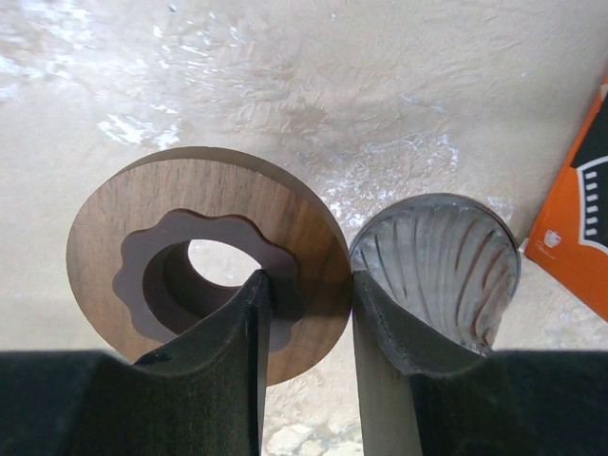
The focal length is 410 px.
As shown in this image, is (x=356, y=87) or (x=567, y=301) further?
(x=567, y=301)

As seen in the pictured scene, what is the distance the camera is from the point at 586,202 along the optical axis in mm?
202

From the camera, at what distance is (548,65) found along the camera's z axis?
0.207m

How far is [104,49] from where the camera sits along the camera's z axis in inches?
8.72

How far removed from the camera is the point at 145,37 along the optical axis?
0.217m

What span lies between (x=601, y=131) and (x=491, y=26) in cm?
7.6

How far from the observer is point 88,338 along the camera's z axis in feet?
0.984

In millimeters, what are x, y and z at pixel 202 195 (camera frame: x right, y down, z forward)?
(-31, -10, 128)

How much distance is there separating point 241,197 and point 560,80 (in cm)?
18.4

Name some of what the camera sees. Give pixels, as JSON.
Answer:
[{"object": "dark wooden ring", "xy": [191, 204]}]

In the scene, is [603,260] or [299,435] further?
[299,435]

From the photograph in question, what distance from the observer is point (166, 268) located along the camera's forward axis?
0.510 ft

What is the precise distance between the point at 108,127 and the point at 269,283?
0.160 metres

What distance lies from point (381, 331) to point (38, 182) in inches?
9.75

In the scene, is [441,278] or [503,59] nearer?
[503,59]

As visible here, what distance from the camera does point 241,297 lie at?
0.113 metres

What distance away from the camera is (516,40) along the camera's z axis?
203mm

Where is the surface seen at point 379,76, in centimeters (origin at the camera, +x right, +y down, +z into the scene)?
(3.9, -7.9, 21.5)
